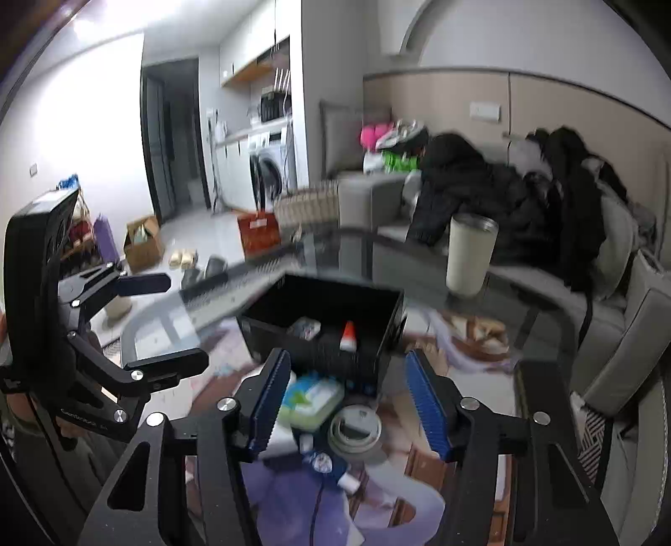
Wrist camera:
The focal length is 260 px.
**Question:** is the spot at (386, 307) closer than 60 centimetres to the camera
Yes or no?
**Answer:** yes

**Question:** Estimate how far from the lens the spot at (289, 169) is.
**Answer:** 151.5 centimetres, roughly.

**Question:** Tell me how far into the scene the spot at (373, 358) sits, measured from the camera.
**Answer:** The spot at (373, 358) sits about 23.7 centimetres away.

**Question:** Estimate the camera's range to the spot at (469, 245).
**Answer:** Roughly 37.8 centimetres from the viewpoint.

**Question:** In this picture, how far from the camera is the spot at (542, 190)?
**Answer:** 61.7 centimetres, roughly.

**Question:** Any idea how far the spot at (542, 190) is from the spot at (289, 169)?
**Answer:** 143.4 centimetres

